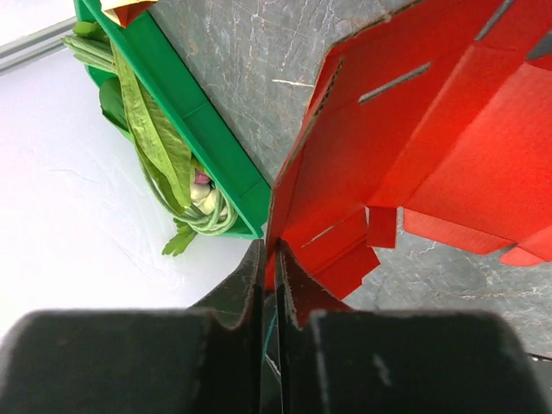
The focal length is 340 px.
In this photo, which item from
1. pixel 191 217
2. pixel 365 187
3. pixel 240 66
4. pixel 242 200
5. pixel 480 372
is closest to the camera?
pixel 480 372

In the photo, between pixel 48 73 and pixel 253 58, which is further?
pixel 48 73

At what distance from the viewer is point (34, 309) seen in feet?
1.851

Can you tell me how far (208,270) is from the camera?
677 millimetres

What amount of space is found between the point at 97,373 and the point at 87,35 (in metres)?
0.551

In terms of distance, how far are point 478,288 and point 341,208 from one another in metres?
0.191

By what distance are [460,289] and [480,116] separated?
19.8 centimetres

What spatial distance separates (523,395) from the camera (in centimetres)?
3.0

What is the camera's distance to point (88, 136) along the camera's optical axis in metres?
0.632

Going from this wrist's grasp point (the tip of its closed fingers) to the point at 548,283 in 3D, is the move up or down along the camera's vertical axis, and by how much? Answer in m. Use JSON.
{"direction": "down", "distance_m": 0.035}

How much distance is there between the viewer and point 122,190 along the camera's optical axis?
0.640 metres

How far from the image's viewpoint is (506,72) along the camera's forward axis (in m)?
0.149

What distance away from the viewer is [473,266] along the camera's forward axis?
0.911 feet

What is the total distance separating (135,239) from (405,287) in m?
0.487

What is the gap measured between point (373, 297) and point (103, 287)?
469 mm

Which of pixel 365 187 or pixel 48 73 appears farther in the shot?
pixel 48 73

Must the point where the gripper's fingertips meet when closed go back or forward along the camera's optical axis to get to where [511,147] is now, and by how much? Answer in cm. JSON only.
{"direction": "forward", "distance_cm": 2.2}

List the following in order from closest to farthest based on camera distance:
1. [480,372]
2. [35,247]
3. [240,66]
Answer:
[480,372], [240,66], [35,247]

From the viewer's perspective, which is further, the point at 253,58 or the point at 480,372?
the point at 253,58

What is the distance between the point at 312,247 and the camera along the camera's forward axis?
0.194 meters

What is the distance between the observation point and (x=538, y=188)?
7.10 inches

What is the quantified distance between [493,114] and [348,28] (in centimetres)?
11.3

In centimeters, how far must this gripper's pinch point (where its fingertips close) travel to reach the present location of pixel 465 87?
11.4

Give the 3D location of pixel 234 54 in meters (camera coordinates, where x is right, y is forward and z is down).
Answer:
(-0.041, 0.339, -0.154)

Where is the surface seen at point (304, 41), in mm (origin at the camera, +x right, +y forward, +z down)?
(24, 260, -128)

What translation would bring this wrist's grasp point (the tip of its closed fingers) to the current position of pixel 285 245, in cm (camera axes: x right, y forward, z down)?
(0.7, -1.0, -0.3)

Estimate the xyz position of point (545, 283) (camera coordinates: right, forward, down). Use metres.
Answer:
(0.192, 0.236, 0.054)
